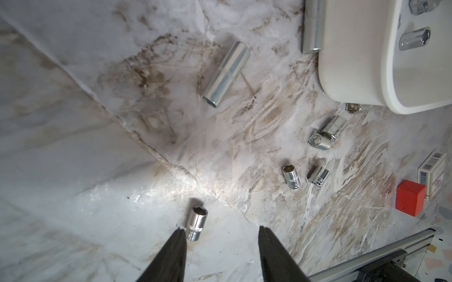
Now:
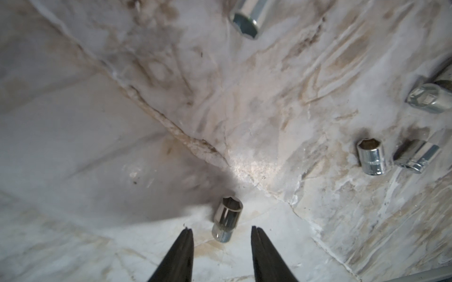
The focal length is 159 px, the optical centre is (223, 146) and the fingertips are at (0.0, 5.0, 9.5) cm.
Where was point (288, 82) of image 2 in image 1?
[237, 130]
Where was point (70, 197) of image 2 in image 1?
[73, 211]
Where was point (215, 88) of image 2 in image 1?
[191, 133]
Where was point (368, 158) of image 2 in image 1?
[289, 178]
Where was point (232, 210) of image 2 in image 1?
[202, 216]
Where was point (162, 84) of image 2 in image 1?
[156, 130]
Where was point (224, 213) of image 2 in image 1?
[195, 218]
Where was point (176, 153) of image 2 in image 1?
[161, 175]
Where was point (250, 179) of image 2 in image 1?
[213, 193]
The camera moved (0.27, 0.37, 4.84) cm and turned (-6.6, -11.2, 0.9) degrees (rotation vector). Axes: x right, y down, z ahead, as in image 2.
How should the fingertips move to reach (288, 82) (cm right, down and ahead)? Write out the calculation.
Match in image 1: (237, 130)
Lens distortion: small, but non-square pixels can throw off triangulation
Depth ≈ 9.2 cm
Right of the camera ≈ 3.8 cm
Down from the camera ≈ -3.5 cm
From the fingertips = (right, down, depth) - fingertips = (3.8, -3.5, 9.2) - (0.0, 5.0, 9.5) = (3.8, -8.5, -0.3) cm
Between the fingers? no
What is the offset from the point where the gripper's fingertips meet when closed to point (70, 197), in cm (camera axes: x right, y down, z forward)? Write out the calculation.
Match in image 1: (73, 211)
Lens distortion: small
Without the rotation = (73, 211) rotated by (6.6, 11.2, -0.9) degrees = (128, 185)
Shift in x = 128 - 70 = 58 px
Pixels from centre = 128 - 223 = -95 px
Depth = (focal length × move right - pixels from centre × move ahead) / shift = (159 × 0.27 - (-95) × 4.84) / 58 = (42.93 - (-459.8)) / 58 = 502.73 / 58 = 8.7 cm
Right of the camera ≈ -8.4 cm
Down from the camera ≈ 2.6 cm
From the fingertips = (right, down, depth) - fingertips = (-8.4, 2.6, 8.7) - (0.0, 5.0, 9.5) = (-8.4, -2.4, -0.8) cm
Between the fingers? no
